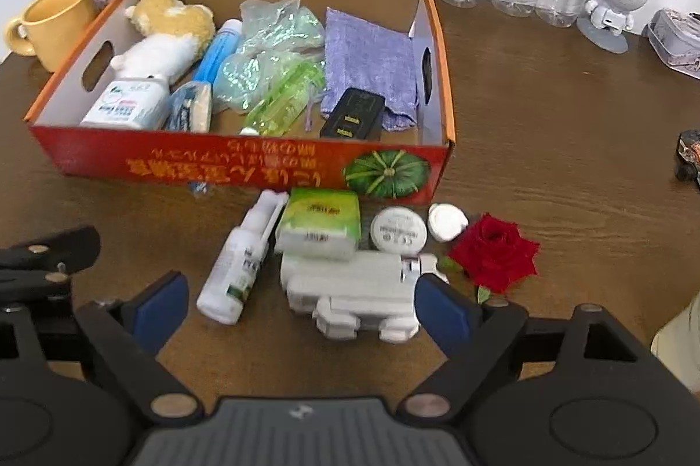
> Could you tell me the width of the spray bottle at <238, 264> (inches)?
About 1 inch
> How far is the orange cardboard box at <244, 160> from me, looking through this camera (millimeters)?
About 296 millimeters
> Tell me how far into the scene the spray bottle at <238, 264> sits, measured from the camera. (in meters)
About 0.27 meters
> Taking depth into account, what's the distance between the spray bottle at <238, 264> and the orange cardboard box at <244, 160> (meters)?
About 0.07 meters
